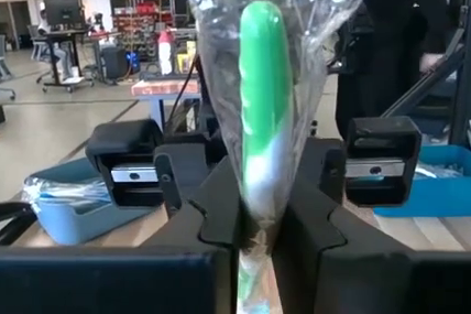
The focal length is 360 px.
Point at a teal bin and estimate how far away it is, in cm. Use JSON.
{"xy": [445, 197], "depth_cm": 51.5}
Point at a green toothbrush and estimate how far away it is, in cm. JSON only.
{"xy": [264, 56], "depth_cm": 7.2}
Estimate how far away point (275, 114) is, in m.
0.074
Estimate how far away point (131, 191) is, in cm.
22.6
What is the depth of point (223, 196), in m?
0.079
